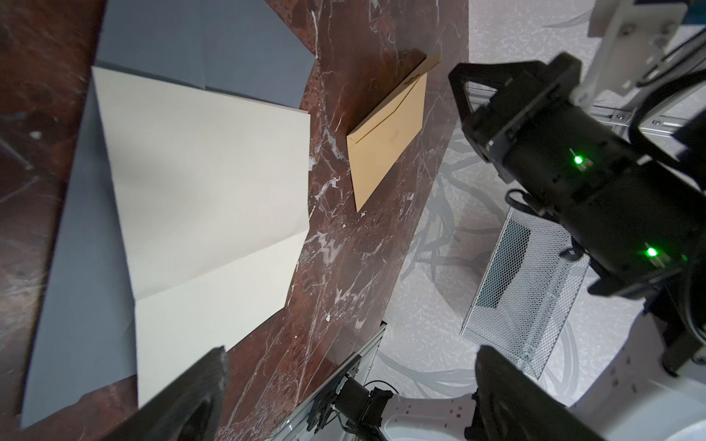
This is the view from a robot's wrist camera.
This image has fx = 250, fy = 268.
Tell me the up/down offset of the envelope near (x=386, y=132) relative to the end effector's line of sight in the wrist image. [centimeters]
3.5 centimetres up in the wrist view.
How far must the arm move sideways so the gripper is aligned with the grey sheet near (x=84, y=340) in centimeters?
13.1 centimetres left, roughly.
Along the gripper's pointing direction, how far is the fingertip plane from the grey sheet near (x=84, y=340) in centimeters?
Roughly 2.1 centimetres ahead of the tips.
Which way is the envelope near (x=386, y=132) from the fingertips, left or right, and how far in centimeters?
4.8 centimetres right or so.
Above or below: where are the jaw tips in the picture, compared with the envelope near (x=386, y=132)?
The jaw tips appear below the envelope near (x=386, y=132) in the picture.
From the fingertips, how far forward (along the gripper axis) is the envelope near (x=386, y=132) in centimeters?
28.6 centimetres ahead.
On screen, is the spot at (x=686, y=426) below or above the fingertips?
The spot at (x=686, y=426) appears below the fingertips in the photo.
